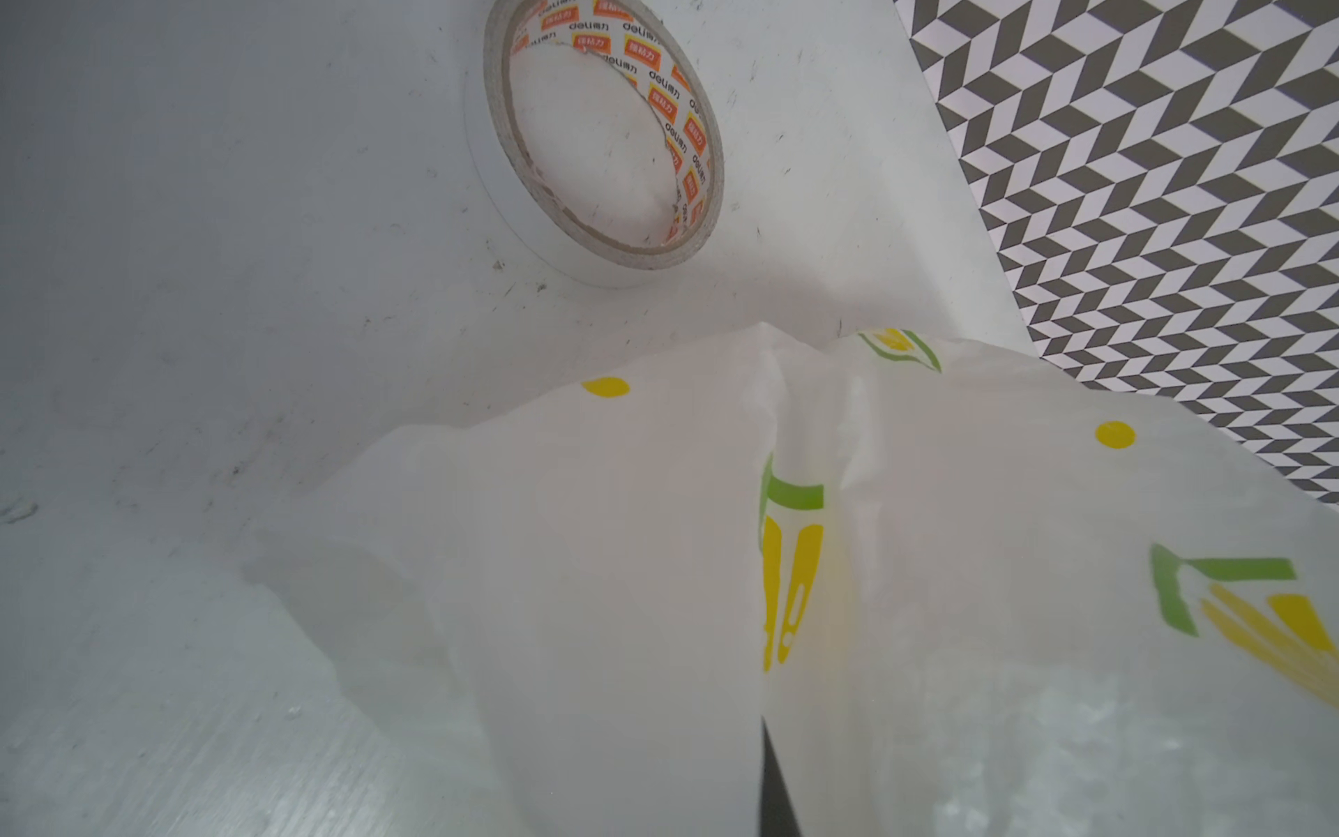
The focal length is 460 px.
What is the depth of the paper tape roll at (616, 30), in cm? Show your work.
Physical size ≈ 9.6 cm
Edge pixels: (468, 143), (721, 143)
Apparent size = 721 - 468 = 253 px
Depth = focal length * physical size / apparent size = 460 * 9.6 / 253 = 17.5 cm
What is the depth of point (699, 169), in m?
0.20
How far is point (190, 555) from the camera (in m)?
0.12
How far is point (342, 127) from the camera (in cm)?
13.8
